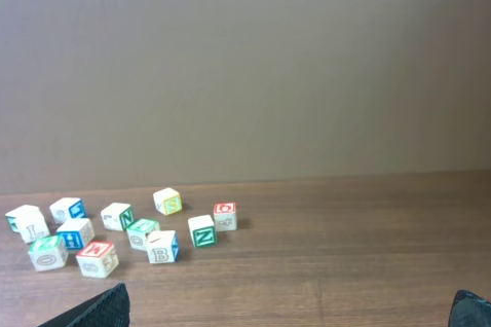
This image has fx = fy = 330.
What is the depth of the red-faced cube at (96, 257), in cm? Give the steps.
True size ≈ 4.3 cm
Opposite edges: (92, 243), (103, 277)
Size in pixels = √((103 - 92)² + (277 - 243)²) = 36 px
Depth = focal length · true size / size in pixels = 330 · 4.3 / 36 = 39.4 cm
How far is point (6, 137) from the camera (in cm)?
56.5
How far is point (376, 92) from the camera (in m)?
0.583
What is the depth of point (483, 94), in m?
0.598
